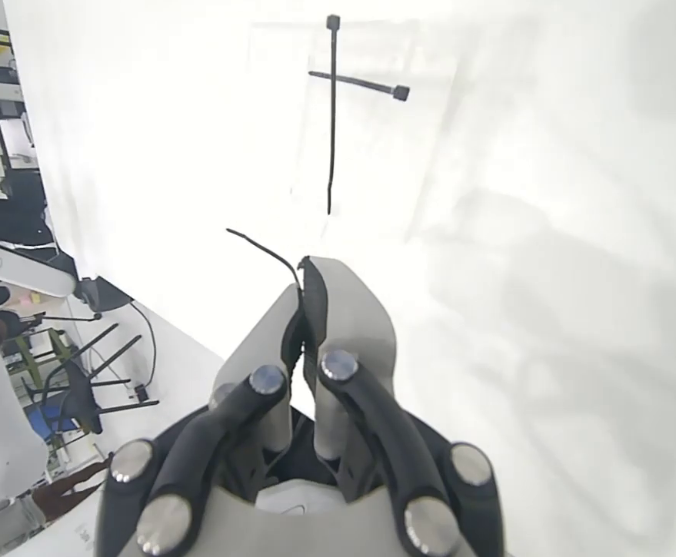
Relative to the spot at pixel (210, 155), how far back does the spot at pixel (28, 160) sit? [cm] 228.6 cm farther.
Is distance camera to the spot at pixel (524, 223) smaller than 7 cm? (yes/no) no
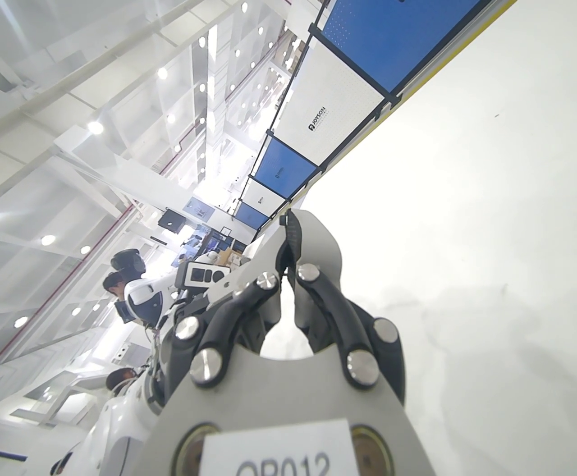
Is distance camera to the spot at pixel (60, 392) smaller than 1200 cm? (yes/no) yes
